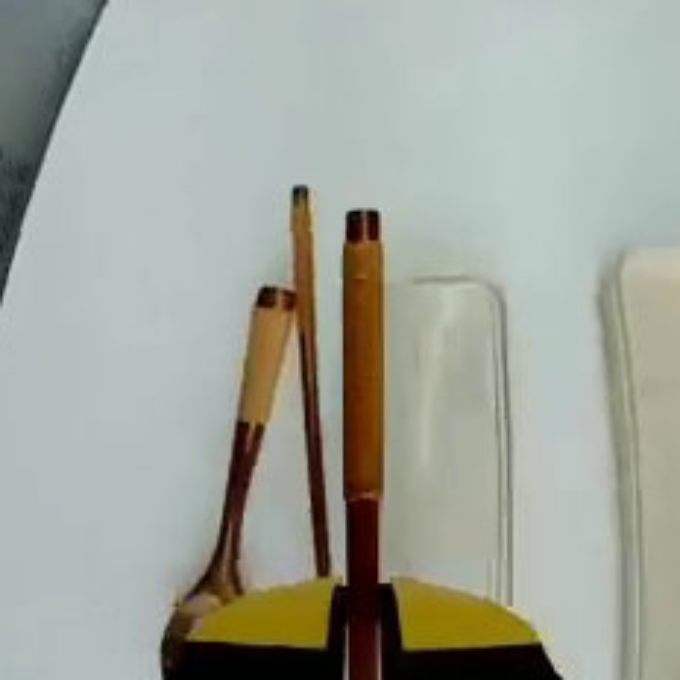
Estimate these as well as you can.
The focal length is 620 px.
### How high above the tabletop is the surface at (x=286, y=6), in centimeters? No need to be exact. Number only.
0

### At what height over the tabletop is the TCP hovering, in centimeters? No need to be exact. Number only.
11

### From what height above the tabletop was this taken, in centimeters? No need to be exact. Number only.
25

